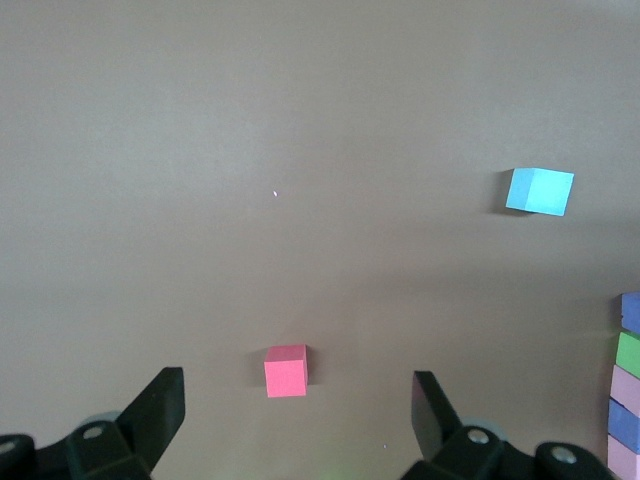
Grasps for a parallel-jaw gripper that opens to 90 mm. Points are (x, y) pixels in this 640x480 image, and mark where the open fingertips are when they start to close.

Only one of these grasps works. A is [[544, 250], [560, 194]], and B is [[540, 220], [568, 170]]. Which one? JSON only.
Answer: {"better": "B", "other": "finger_hits_object"}

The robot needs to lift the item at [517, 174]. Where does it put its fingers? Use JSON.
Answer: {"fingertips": [[526, 219], [547, 162]]}

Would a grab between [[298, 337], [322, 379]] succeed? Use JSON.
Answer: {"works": false, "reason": "slips"}

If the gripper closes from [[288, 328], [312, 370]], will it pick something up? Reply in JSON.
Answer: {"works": false, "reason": "slips"}

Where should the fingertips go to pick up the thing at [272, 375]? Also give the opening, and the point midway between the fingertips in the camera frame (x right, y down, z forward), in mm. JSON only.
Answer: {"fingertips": [[262, 371], [312, 368]], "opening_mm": 81, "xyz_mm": [-58, 203, 627]}

